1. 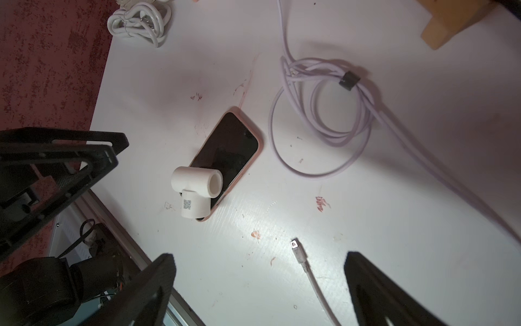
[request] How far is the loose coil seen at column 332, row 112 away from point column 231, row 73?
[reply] The straight-line distance between the loose coil seen at column 332, row 112 and point column 231, row 73 is 15.3 centimeters.
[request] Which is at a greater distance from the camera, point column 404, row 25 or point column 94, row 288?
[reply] Comparing how far point column 404, row 25 and point column 94, row 288 are from the camera, the farther is point column 94, row 288.
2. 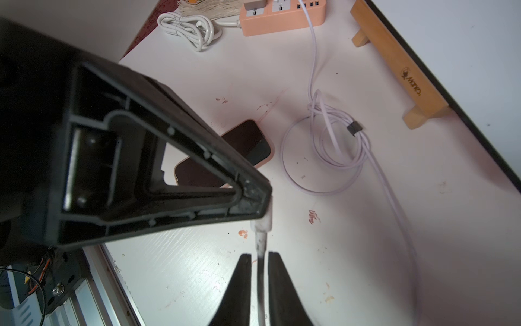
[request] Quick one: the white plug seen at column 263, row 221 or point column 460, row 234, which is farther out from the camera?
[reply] Seen from the camera, of point column 460, row 234 and the white plug seen at column 263, row 221 the further one is point column 460, row 234.
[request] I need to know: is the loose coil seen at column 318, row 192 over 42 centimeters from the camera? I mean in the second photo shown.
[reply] no
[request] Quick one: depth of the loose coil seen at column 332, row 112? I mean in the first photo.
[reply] The range from the camera to the loose coil seen at column 332, row 112 is 20.1 centimeters.
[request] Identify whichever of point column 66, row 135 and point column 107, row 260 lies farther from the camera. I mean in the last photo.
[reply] In terms of distance to the camera, between point column 66, row 135 and point column 107, row 260 the larger belongs to point column 107, row 260.
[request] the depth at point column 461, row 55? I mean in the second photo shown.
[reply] In camera coordinates, point column 461, row 55 has a depth of 18.1 centimeters.
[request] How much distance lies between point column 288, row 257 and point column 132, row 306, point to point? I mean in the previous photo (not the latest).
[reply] The vector from point column 288, row 257 to point column 132, row 306 has a length of 18.4 centimeters.
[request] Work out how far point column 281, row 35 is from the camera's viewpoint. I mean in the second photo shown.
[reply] Point column 281, row 35 lies at roughly 35.7 centimeters from the camera.
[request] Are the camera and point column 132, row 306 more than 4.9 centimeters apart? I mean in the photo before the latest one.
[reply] yes
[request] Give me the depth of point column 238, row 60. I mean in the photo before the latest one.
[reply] The photo places point column 238, row 60 at a depth of 26.1 centimeters.
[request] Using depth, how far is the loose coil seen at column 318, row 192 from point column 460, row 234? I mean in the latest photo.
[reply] Between the loose coil seen at column 318, row 192 and point column 460, row 234, the distance is 15.0 centimeters.
